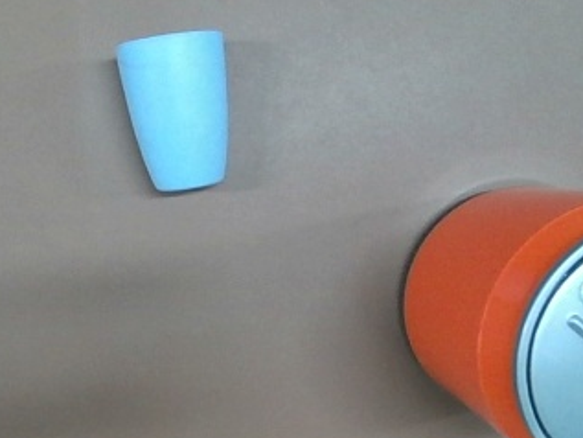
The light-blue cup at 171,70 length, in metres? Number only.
0.109
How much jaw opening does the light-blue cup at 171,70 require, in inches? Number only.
2.7
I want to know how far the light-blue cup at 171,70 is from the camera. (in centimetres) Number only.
48.5
